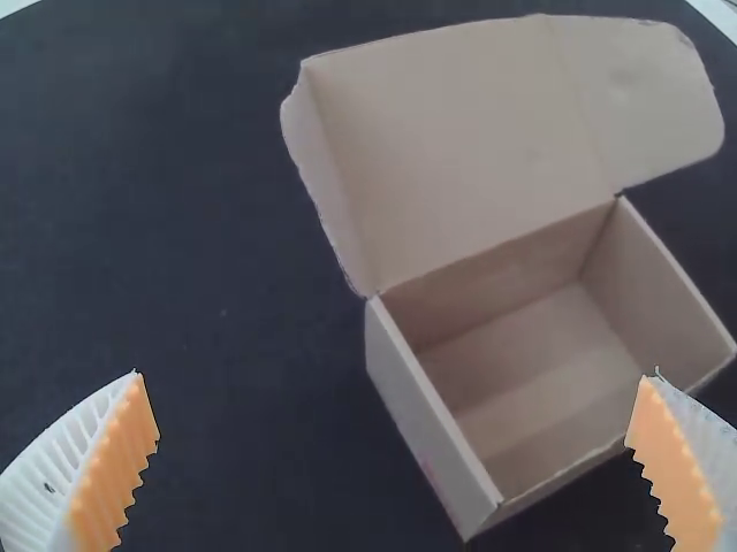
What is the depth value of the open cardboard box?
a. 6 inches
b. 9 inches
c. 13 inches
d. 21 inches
c
